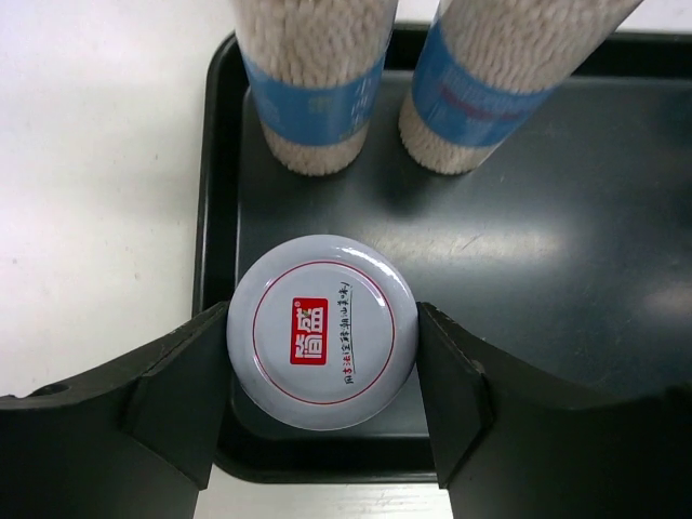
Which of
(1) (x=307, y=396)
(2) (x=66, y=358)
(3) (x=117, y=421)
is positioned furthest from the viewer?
(2) (x=66, y=358)

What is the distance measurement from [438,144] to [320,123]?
0.223ft

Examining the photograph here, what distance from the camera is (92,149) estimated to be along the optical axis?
239 millimetres

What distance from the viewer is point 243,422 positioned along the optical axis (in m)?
0.216

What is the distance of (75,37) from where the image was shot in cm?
24.9

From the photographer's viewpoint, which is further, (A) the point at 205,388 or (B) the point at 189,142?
(B) the point at 189,142

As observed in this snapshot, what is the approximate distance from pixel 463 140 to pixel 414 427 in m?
0.149

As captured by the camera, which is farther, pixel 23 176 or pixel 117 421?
pixel 23 176

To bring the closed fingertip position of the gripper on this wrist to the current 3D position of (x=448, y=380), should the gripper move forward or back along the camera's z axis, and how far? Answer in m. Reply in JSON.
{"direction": "back", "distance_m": 0.048}

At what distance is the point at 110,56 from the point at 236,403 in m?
0.214

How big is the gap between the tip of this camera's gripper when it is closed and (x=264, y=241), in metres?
0.097

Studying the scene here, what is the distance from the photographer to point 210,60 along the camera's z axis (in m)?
0.250

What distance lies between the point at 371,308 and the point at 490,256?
0.132 meters

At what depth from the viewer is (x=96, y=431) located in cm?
6.4

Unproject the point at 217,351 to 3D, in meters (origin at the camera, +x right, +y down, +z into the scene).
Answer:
(-0.036, 0.026, 0.125)

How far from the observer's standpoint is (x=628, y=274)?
0.789ft

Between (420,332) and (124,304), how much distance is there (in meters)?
0.169

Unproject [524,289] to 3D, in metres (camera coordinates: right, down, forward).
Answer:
(0.105, 0.013, 0.237)

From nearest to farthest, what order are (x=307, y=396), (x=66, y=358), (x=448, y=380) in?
(x=448, y=380), (x=307, y=396), (x=66, y=358)

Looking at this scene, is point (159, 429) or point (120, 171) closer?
point (159, 429)

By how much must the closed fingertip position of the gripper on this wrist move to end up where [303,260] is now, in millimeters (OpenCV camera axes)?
(-6, -18, -15)

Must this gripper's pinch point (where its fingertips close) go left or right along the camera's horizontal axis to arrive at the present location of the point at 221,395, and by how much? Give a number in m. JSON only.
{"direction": "left", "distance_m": 0.031}

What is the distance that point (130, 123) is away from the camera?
0.242 metres

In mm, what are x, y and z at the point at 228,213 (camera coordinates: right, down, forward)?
(-59, -28, 228)

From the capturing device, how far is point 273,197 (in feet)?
0.782

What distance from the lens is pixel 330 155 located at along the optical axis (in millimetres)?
213

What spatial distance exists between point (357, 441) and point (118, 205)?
0.184 metres
